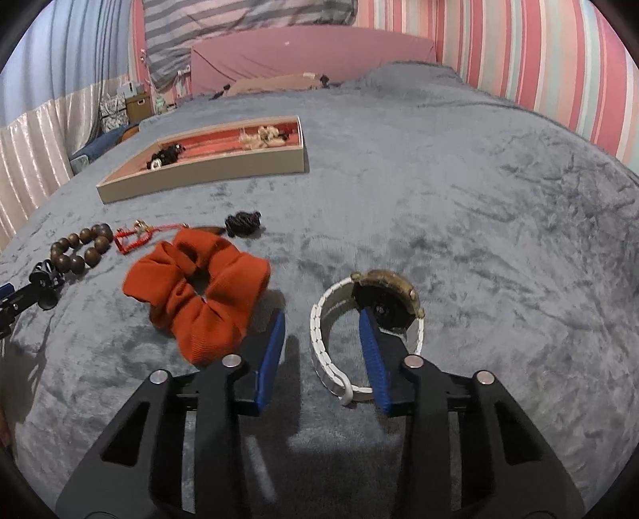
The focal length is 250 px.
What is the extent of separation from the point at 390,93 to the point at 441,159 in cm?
91.5

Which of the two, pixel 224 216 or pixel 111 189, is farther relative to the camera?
pixel 111 189

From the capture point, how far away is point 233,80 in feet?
4.853

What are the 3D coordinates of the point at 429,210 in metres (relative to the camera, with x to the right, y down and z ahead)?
(0.113, -0.045, 0.233)

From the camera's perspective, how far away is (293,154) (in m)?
0.278

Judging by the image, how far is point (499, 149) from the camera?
0.340 meters

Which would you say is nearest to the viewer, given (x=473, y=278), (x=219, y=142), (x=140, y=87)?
(x=473, y=278)

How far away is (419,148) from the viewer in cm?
38.3

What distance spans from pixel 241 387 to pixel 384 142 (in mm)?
441

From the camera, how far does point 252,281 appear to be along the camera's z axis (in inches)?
5.05

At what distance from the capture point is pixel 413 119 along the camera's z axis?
585 millimetres

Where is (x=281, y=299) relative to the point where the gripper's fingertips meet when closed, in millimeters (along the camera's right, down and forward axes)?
(-26, -7, 30)

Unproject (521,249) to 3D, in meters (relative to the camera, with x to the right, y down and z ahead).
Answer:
(0.209, -0.005, 0.192)

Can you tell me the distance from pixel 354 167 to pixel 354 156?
0.049m

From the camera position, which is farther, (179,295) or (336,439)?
(179,295)

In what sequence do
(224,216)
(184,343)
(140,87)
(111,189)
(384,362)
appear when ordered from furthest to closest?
(140,87), (111,189), (224,216), (184,343), (384,362)

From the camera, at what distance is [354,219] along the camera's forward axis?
222mm

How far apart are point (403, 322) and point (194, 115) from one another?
108.7 centimetres

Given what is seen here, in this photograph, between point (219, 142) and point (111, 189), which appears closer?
point (111, 189)

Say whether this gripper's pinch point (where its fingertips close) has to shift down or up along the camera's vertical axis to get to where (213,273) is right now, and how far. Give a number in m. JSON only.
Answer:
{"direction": "up", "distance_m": 0.024}

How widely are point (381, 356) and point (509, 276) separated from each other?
0.169 meters

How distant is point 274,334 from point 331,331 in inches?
2.27

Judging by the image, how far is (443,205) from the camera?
0.783ft

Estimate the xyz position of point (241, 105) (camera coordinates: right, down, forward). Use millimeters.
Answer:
(-330, -626, 868)

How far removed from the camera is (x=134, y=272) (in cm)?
11.8

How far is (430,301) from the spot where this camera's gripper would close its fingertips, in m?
0.082

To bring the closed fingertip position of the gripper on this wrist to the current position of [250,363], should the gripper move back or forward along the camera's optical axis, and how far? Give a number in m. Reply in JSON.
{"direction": "back", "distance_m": 0.053}
